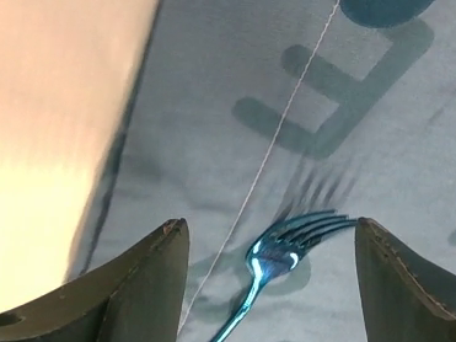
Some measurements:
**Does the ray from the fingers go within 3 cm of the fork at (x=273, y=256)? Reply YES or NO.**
NO

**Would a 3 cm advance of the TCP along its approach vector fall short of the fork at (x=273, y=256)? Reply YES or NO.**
NO

